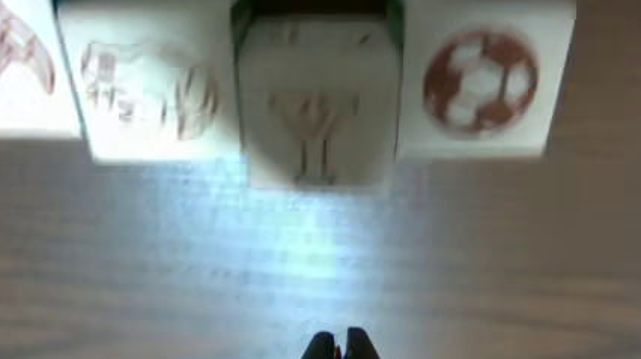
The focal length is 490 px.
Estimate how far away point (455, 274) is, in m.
0.151
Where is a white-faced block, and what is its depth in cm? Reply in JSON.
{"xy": [149, 29], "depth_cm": 8.4}
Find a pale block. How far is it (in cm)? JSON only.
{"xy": [488, 36], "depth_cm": 8.6}
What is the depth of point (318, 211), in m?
0.138
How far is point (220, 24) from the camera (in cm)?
8.4
